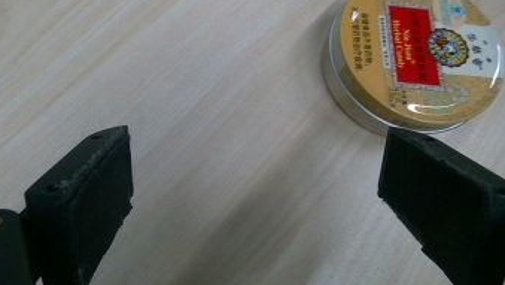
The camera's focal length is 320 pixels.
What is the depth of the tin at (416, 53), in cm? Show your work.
Actual size ≈ 7.2 cm
Edges: (326, 56), (500, 52)
Size in the image = √((500 - 326)² + (56 - 52)²) = 174 px
Depth = focal length · actual size / size in the image = 320 · 7.2 / 174 = 13.2 cm
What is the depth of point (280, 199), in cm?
13.3
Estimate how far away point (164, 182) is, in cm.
13.2
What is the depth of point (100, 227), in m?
0.074
